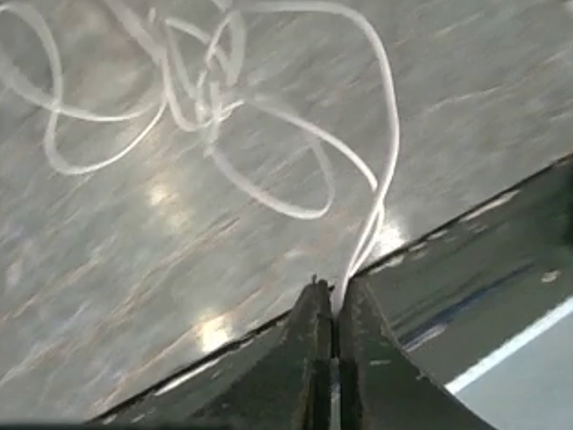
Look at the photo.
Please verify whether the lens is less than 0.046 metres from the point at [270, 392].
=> no
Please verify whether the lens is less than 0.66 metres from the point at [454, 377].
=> yes
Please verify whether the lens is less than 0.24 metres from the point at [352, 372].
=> yes
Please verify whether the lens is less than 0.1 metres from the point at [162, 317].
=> no
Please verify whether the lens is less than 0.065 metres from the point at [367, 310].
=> no
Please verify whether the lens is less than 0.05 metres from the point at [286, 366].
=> no
